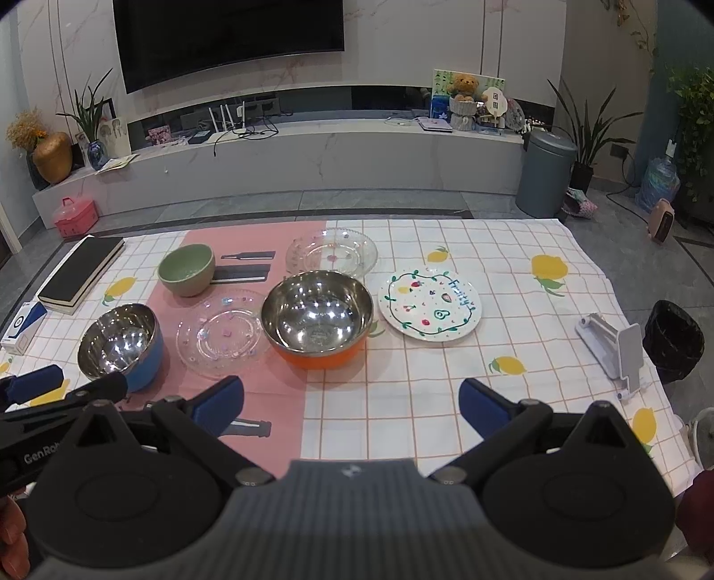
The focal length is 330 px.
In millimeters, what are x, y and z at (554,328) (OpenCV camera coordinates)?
(301, 40, 431)

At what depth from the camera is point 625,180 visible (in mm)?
1659

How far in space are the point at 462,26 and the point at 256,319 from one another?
171.0 cm

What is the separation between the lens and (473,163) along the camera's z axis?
147.9 centimetres

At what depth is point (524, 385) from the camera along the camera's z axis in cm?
37.1

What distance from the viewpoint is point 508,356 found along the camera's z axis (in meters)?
0.404

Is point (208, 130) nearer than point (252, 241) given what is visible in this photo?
No

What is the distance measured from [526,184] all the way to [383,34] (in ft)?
3.354

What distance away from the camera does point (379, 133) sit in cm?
140.8

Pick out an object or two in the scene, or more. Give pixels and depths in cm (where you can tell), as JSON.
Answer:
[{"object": "blue steel bowl", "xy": [121, 346], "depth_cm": 37.5}, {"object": "white phone stand", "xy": [616, 346]}, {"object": "white painted plate", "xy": [431, 306], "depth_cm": 46.5}, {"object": "orange steel bowl", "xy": [318, 319], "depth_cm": 40.8}, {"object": "green bowl", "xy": [188, 269]}, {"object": "grey bin", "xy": [547, 172], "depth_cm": 125.6}]

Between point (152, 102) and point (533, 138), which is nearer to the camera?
point (533, 138)

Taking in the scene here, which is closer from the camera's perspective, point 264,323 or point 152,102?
point 264,323

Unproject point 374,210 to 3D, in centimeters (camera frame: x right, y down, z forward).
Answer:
(10.1, -40.3, 145.9)

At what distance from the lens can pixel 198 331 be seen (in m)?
0.446

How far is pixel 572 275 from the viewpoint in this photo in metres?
0.512

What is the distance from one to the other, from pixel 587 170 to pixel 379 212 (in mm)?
1231

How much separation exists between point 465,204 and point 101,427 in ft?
5.378

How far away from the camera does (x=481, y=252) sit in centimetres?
56.2
